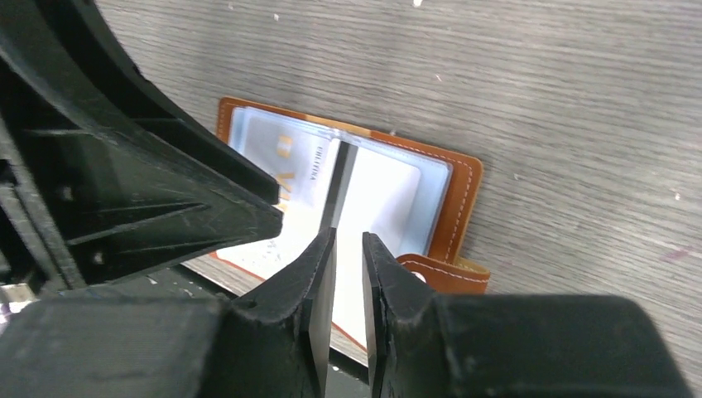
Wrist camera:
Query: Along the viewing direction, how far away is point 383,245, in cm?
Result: approx. 12.4 cm
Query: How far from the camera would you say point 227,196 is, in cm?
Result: approx. 14.6 cm
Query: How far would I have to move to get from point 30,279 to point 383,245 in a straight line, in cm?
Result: approx. 12.1 cm
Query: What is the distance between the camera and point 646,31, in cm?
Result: approx. 13.2 cm
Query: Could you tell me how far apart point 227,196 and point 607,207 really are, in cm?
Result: approx. 15.5 cm
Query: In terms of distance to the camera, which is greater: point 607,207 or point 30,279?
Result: point 607,207
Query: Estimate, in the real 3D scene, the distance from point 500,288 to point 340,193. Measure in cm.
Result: approx. 8.7 cm
